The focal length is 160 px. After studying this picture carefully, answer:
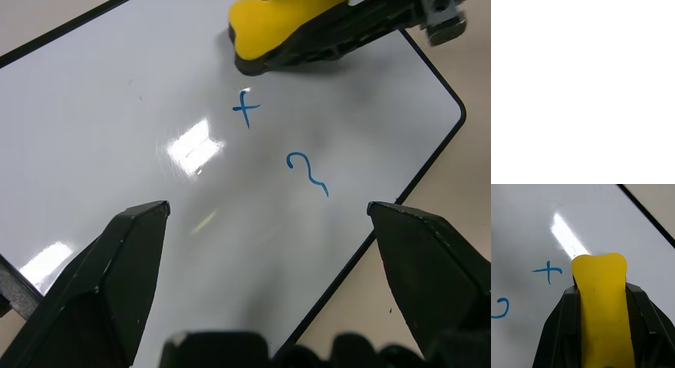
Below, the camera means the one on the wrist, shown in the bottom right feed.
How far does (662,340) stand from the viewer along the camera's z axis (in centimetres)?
6.1

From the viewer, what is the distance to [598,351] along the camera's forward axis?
0.257 feet

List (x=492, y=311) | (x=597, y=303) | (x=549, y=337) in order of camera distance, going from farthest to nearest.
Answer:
1. (x=492, y=311)
2. (x=597, y=303)
3. (x=549, y=337)

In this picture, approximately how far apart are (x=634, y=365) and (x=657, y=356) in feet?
0.050

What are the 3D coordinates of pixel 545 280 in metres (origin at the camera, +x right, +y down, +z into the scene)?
(-0.029, 0.004, 0.126)

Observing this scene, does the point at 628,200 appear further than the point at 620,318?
Yes

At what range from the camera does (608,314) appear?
3.35 inches

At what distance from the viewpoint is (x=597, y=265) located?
0.319 ft

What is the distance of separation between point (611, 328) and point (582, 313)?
1.7 cm

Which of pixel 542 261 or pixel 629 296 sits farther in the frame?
pixel 542 261

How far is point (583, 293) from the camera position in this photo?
90 mm

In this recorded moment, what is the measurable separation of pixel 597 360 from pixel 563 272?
7.1cm

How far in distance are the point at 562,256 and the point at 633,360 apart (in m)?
0.089

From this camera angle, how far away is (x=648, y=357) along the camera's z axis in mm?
66

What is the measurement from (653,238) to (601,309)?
0.261 feet

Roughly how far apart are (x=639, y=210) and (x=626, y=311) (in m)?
0.093

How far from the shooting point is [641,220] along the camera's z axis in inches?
5.20

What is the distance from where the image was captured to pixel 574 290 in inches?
3.56

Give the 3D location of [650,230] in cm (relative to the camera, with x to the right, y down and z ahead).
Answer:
(5.6, -3.7, 12.9)

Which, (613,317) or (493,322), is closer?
(613,317)

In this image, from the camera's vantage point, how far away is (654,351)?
0.064 meters

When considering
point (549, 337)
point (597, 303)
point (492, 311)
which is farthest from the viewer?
point (492, 311)

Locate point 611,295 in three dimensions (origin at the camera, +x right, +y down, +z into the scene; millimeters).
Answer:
(16, 11, 90)
